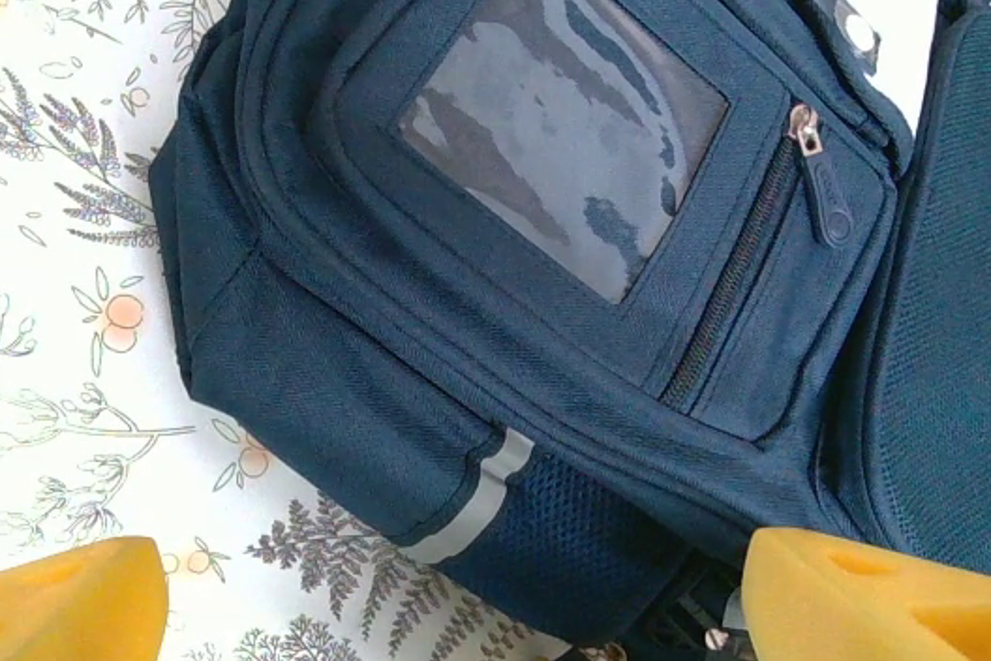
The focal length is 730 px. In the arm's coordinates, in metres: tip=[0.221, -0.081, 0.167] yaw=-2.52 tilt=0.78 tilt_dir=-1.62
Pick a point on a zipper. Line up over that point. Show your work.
Zipper: pixel (800, 156)
Where the gripper would land: (193, 468)
Gap right in the picture ≈ 0.156 m
Gap up in the picture ≈ 0.092 m
Picture right, in the arm's axes = (cos(yaw), sin(yaw)) = (cos(-2.52), sin(-2.52)) = (-0.813, -0.582)
Picture up, in the arm's axes = (-sin(yaw), cos(yaw)) = (0.582, -0.813)
Move = gap right × picture right + gap up × picture up = 0.156 × (-0.813, -0.582) + 0.092 × (0.582, -0.813) = (-0.073, -0.166) m
New position = tip + move = (0.221, -0.081) + (-0.073, -0.166) = (0.148, -0.247) m
Length of the move = √((-0.073)² + (-0.166)²) = 0.181 m
Lined up before the move (within 0.02 m)? 0.181 ≥ 0.02, so no
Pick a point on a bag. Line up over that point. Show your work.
Bag: pixel (550, 188)
Where the gripper would land: (193, 468)
Gap right in the picture ≈ 0.072 m
Gap up in the picture ≈ 0.076 m
Picture right, in the arm's axes = (cos(yaw), sin(yaw)) = (cos(-2.52), sin(-2.52)) = (-0.813, -0.582)
Picture up, in the arm's axes = (-sin(yaw), cos(yaw)) = (0.582, -0.813)
Move = gap right × picture right + gap up × picture up = 0.072 × (-0.813, -0.582) + 0.076 × (0.582, -0.813) = (-0.014, -0.104) m
New position = tip + move = (0.221, -0.081) + (-0.014, -0.104) = (0.207, -0.185) m
Length of the move = √((-0.014)² + (-0.104)²) = 0.105 m
Lined up before the move (within 0.02 m)? 0.105 ≥ 0.02, so no
